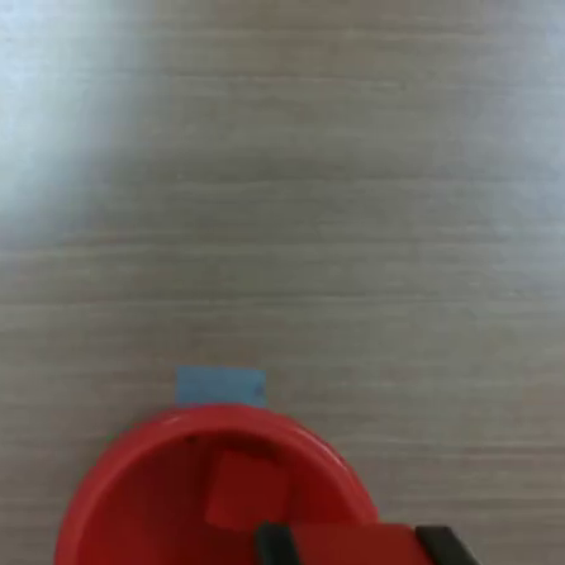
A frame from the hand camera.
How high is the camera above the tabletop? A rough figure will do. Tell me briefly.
It's 294mm up.
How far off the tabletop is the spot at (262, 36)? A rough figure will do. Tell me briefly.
It's 0mm up.
